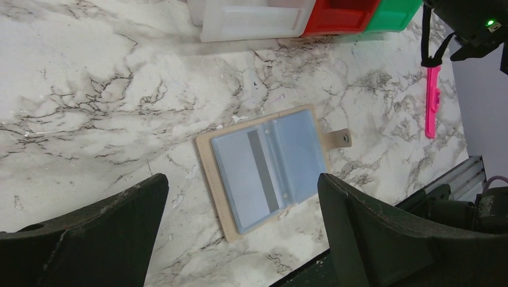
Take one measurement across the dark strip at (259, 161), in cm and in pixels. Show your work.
True size ≈ 8.5 cm
Edge pixels: (251, 131), (274, 210)
Apparent size = √((274 − 251)² + (210 − 131)²) = 82 px
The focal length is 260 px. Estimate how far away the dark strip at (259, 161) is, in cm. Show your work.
Distance = focal length × true size ÷ apparent size = 260 × 8.5 ÷ 82 = 27.0 cm
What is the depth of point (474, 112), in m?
0.618
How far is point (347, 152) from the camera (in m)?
0.356
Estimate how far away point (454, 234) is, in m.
0.061
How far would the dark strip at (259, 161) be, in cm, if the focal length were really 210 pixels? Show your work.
Distance = focal length × true size ÷ apparent size = 210 × 8.5 ÷ 82 = 21.8 cm
